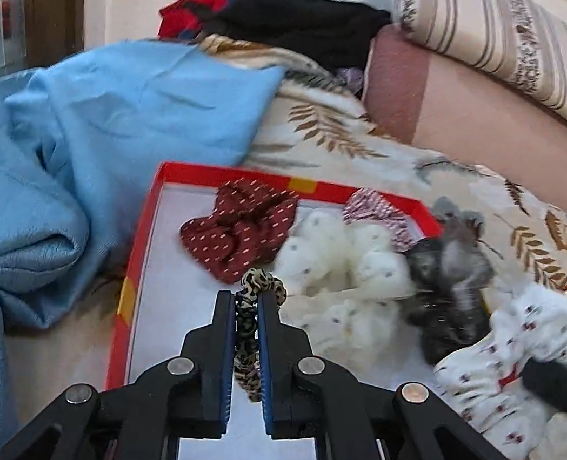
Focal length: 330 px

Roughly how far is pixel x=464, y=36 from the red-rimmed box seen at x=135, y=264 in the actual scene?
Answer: Roughly 59.9 centimetres.
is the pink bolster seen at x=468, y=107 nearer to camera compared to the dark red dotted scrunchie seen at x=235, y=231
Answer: No.
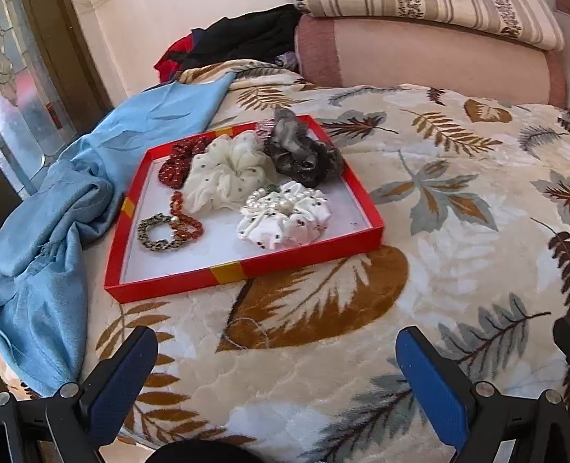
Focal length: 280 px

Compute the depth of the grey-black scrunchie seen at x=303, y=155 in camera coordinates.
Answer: 28.5 centimetres, roughly.
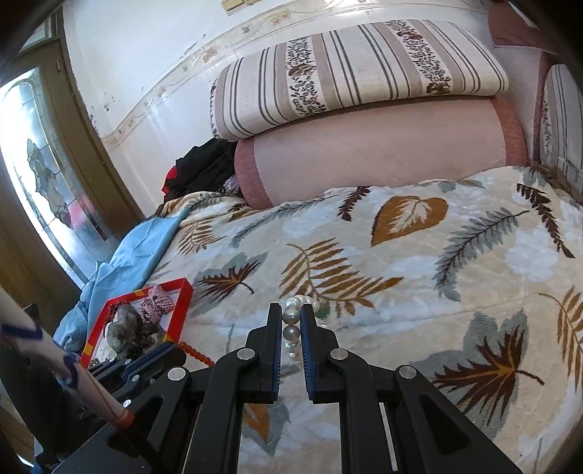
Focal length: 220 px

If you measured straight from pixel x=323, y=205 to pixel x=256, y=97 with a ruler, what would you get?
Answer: Straight line: 29.3 centimetres.
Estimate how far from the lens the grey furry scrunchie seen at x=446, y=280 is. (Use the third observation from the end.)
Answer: About 20.0 centimetres from the camera.
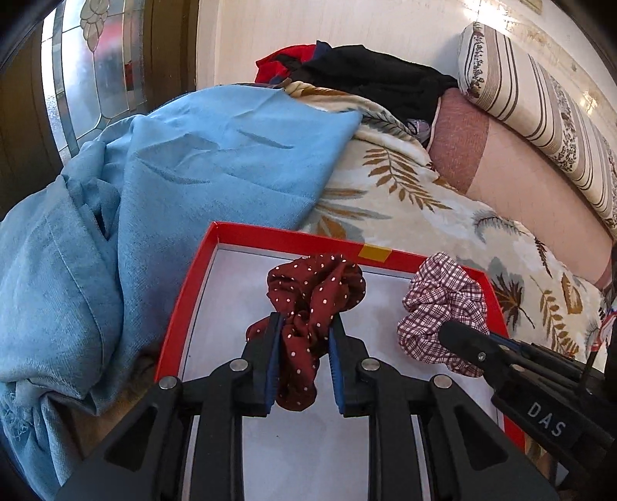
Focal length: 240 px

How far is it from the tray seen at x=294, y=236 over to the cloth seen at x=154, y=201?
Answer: Around 12.1 centimetres.
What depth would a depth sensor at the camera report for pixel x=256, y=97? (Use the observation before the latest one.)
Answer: About 41.4 centimetres.
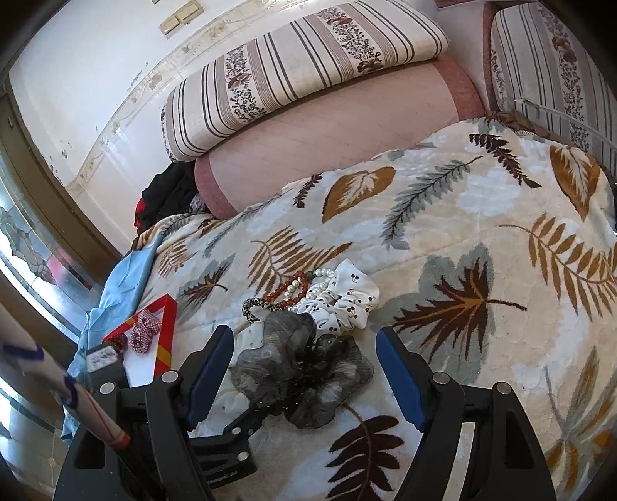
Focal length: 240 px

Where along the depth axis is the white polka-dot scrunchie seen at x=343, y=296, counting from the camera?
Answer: 21.9 centimetres.
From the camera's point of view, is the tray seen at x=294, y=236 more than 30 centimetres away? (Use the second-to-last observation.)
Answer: No.
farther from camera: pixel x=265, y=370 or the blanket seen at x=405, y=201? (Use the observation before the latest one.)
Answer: My answer is the blanket seen at x=405, y=201.
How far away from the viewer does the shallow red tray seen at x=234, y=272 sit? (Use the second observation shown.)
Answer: Somewhere near 23.5 centimetres.
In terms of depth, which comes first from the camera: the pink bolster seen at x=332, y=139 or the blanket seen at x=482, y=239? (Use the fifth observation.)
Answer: The closer one is the blanket.
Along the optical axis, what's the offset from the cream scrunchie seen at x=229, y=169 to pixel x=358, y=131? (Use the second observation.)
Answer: Close to 11.0 centimetres.
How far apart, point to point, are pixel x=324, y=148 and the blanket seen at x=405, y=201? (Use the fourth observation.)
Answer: My estimate is 13.0 centimetres.
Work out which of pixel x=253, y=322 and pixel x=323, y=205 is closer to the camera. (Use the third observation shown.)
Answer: Pretty sure it's pixel x=253, y=322.
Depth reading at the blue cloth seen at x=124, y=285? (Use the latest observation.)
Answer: 59.6 centimetres, roughly.
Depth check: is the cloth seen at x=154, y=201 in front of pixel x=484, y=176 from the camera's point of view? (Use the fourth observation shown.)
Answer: Yes.
